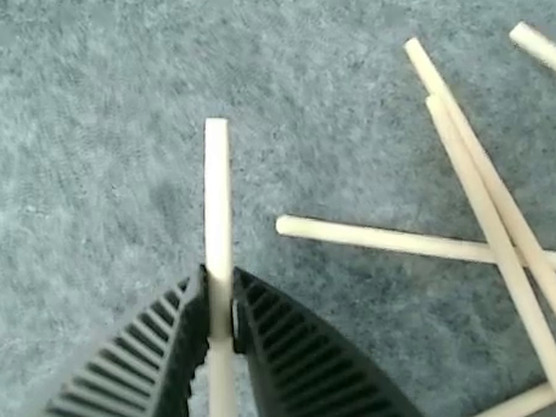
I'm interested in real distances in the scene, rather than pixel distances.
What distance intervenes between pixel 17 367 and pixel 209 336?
2.55 inches

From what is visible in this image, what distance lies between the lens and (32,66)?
167mm

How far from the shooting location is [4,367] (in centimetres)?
15.4

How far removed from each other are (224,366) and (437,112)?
3.86 inches

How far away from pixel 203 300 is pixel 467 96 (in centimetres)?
10.6

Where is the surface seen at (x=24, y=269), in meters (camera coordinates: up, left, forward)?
(-0.018, 0.073, 0.158)

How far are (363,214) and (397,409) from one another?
83 millimetres

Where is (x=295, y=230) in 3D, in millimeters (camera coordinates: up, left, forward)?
(-6, -5, 160)

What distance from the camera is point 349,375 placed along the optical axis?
0.312ft

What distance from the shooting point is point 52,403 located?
0.086m

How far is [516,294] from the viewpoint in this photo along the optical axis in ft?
0.518

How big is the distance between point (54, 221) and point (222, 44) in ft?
0.242

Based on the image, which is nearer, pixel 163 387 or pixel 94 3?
pixel 163 387

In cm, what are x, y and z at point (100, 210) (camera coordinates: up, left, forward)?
(-0.1, 5.2, 16.1)

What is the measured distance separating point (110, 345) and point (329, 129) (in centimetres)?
9.7

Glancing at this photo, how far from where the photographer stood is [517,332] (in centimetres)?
16.2

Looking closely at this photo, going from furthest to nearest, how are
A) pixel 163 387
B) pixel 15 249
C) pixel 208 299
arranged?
pixel 15 249
pixel 208 299
pixel 163 387

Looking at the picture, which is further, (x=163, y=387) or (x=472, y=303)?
(x=472, y=303)

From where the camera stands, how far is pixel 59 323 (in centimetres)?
15.6

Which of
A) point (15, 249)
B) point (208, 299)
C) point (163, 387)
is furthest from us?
point (15, 249)

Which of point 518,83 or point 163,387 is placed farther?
point 518,83

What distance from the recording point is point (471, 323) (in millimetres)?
162

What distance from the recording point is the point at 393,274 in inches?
6.41
